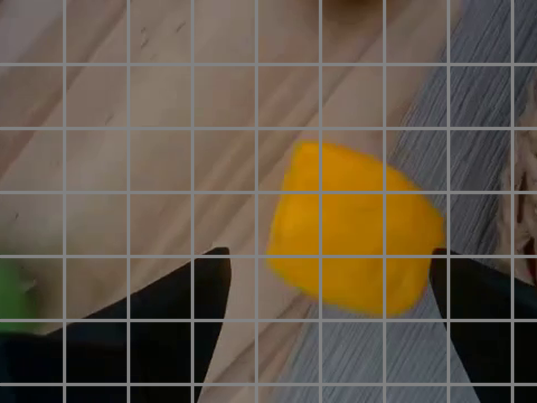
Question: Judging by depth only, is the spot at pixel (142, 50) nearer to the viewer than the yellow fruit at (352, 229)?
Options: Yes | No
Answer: No

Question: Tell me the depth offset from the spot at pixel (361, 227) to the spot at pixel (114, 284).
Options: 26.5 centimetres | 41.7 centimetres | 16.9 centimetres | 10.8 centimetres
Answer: 10.8 centimetres

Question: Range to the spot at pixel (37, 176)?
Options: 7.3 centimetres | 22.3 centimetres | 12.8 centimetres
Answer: 22.3 centimetres

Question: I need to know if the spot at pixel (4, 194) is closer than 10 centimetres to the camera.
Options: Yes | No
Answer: No

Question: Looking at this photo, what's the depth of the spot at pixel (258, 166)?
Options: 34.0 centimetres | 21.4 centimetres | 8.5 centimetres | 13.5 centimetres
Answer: 21.4 centimetres

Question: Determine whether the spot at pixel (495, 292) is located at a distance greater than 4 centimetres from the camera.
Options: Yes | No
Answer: Yes

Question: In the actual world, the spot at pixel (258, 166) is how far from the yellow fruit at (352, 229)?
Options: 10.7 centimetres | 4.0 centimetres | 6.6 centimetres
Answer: 10.7 centimetres

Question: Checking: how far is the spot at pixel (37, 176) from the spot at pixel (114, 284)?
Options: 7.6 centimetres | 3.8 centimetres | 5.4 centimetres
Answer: 7.6 centimetres

